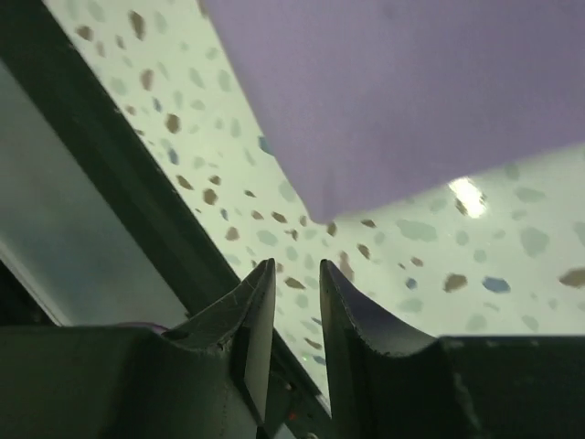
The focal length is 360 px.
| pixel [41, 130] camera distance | 16 in |
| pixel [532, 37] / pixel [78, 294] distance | 26 in |
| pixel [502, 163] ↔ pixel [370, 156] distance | 3 in |
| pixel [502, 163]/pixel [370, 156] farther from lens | pixel [370, 156] |
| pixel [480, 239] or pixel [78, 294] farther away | pixel [78, 294] |
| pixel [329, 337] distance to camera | 4 in |
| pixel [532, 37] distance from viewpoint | 7 in |
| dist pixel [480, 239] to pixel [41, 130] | 18 in |
